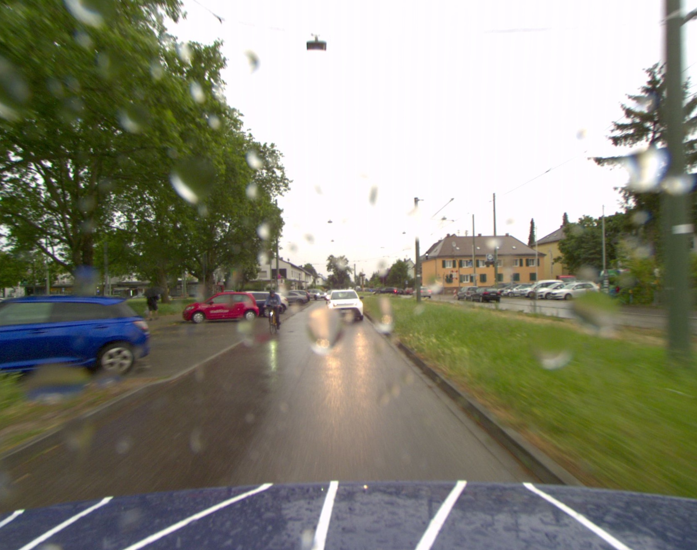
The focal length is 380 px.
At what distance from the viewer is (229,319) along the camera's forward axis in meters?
17.8

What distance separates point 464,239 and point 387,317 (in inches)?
2404

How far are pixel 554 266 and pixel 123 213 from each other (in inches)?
2954

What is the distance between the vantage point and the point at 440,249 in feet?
232

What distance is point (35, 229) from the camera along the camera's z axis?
74.7 feet

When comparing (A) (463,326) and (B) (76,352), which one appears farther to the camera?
(A) (463,326)

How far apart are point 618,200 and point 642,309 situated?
25.8 feet

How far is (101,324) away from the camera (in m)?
6.64

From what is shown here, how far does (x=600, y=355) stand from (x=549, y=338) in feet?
8.84

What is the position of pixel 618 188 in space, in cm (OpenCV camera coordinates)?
(1742, -555, 2552)

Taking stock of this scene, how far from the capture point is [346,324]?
18.0 metres

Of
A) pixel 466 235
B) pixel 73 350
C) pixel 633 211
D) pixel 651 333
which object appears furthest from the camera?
pixel 466 235

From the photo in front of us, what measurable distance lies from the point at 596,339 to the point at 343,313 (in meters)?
10.3

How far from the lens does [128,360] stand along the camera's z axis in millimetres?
6713

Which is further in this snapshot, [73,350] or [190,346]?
[190,346]

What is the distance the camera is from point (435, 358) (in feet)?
24.5

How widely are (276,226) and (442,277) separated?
42.7 metres

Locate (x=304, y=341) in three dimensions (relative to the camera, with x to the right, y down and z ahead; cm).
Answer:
(-144, 214, 1190)

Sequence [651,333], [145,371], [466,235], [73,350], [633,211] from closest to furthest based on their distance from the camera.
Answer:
[73,350] < [145,371] < [651,333] < [633,211] < [466,235]

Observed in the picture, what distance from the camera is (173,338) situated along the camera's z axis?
12728 millimetres

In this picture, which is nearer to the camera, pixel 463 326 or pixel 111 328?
pixel 111 328

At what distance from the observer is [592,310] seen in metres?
23.2

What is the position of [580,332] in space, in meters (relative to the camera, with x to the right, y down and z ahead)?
(7.17, 1.80, 11.95)
